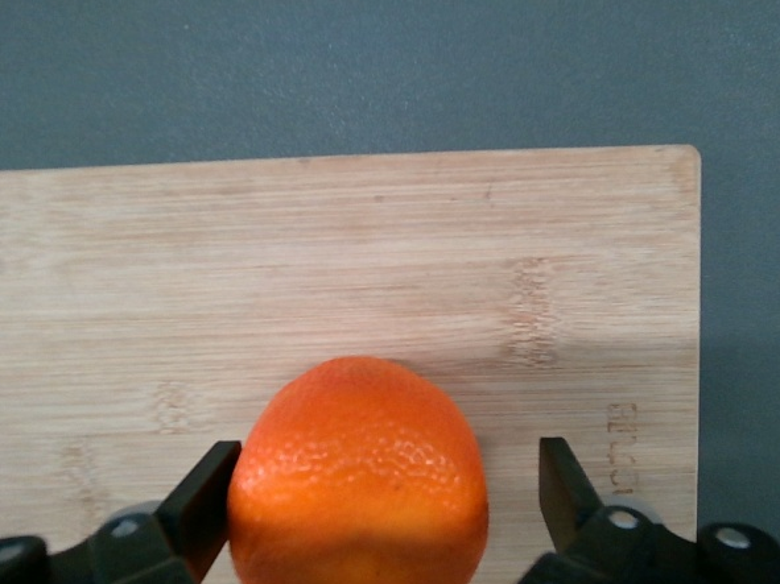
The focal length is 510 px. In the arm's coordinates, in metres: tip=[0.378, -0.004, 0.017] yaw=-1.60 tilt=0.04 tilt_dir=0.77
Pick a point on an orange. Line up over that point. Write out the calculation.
Orange: pixel (355, 479)
Spot straight below the gripper: (394, 473)
Gap right in the image ≈ -0.005 m
Gap up in the image ≈ 0.020 m
Image right, in the arm's axes = (cos(yaw), sin(yaw)) = (cos(-1.60), sin(-1.60)) = (-0.029, -1.000)
Image up, in the arm's axes = (-sin(yaw), cos(yaw)) = (1.000, -0.029)
Move = gap right × image right + gap up × image up = -0.005 × (-0.029, -1.000) + 0.020 × (1.000, -0.029) = (0.020, 0.004) m
Goal = tip + move = (0.378, -0.004) + (0.020, 0.004) = (0.398, 0.000) m
Length of the move = √(0.020² + 0.004²) = 0.02040 m
Lined up already (within 0.02 m)? 0.02040 ≥ 0.02, so no
